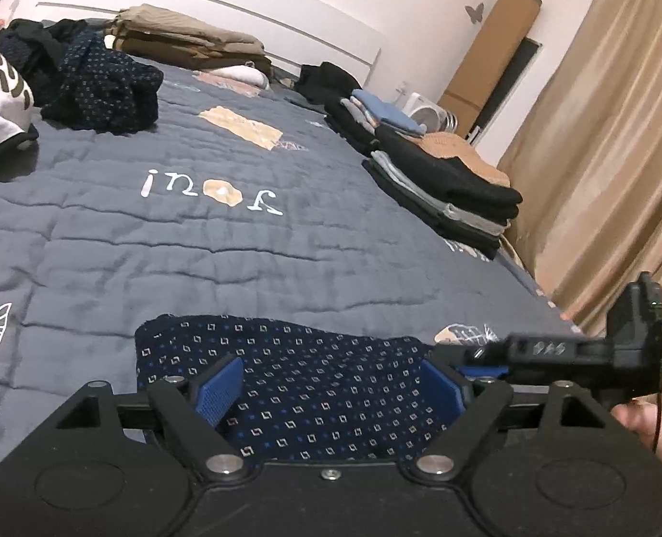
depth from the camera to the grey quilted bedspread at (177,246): 0.335m
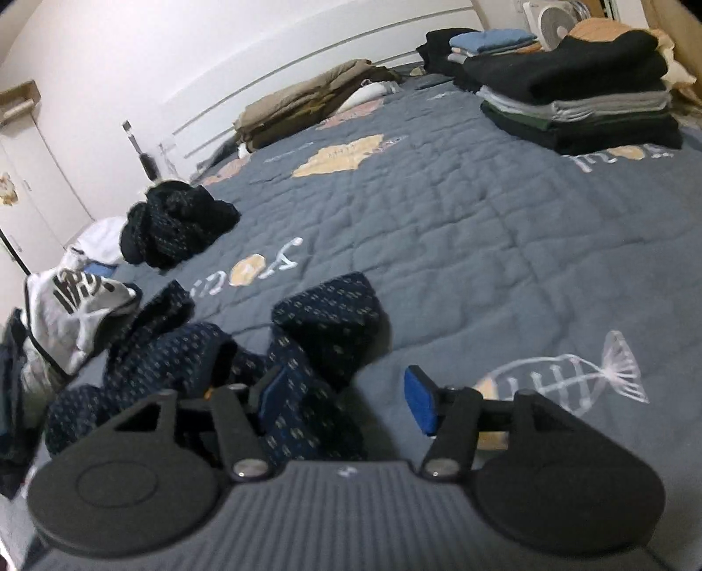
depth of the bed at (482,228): 0.288m
